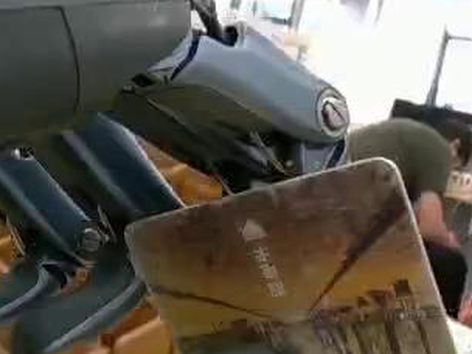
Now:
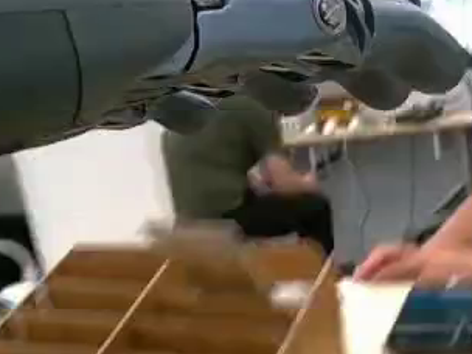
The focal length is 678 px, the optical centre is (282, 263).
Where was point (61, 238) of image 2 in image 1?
hidden
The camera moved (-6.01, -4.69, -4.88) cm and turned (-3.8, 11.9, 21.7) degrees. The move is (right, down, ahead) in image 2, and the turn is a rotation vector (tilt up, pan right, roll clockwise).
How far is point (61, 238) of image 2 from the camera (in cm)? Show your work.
Same point in image 1: hidden, so can't triangulate
Estimated depth ≈ 65.6 cm
